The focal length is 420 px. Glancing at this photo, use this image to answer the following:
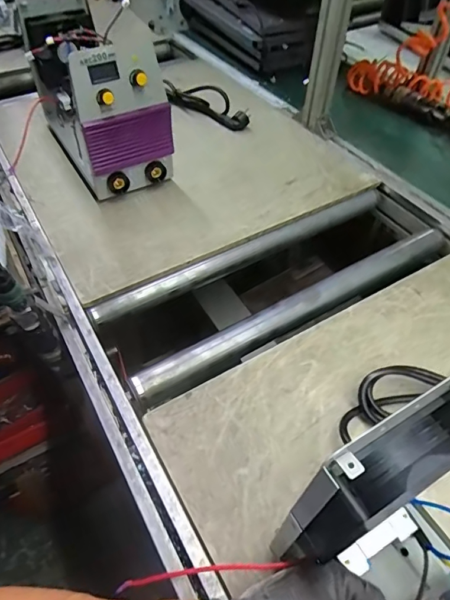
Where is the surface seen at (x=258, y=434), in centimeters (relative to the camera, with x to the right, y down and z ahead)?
(3.8, 15.7, 49.9)

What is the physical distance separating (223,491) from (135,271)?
1.143 feet

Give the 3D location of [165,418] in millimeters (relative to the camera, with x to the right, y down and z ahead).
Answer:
(-72, 143, 509)

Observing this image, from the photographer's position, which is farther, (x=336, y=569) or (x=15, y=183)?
(x=15, y=183)

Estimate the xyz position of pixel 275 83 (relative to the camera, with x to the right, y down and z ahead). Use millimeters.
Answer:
(133, -570, 1118)

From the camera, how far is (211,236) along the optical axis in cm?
71.7

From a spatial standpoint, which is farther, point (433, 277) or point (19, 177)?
point (19, 177)

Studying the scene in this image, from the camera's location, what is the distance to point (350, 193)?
0.805 metres

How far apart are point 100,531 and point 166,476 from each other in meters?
0.787

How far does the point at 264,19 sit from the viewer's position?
1014 millimetres

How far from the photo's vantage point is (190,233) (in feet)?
2.322

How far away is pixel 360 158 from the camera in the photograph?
89.4 centimetres

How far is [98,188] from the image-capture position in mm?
737

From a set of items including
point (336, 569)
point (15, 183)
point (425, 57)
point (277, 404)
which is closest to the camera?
point (336, 569)

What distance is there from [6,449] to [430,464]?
804 mm

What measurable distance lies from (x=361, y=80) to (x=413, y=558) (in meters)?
1.024

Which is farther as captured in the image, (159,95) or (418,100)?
(418,100)

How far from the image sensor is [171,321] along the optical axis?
1.006 metres

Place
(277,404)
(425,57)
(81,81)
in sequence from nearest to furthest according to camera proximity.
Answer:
(277,404), (81,81), (425,57)

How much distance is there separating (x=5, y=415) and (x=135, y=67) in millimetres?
706

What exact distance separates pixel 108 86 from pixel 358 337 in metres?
0.521

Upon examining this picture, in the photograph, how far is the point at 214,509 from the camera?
0.443 meters

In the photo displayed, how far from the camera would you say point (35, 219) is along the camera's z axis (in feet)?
2.372
